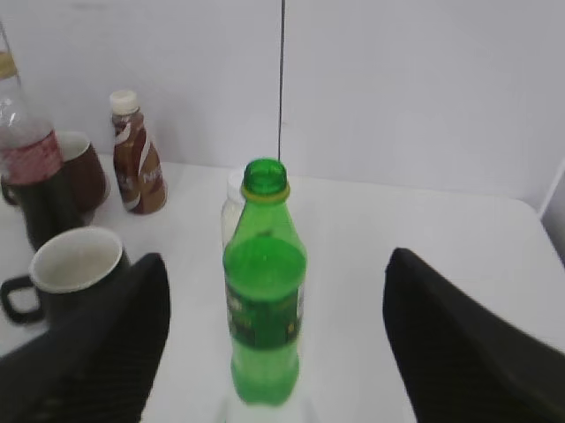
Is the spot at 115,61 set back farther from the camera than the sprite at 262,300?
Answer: yep
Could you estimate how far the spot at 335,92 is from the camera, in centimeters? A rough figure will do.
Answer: 55 cm
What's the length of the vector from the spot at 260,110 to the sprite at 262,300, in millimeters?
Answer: 355 mm
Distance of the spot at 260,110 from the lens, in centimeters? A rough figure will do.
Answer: 59 cm
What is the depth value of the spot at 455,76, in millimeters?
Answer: 517 mm
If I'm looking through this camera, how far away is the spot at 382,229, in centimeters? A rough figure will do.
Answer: 55 cm
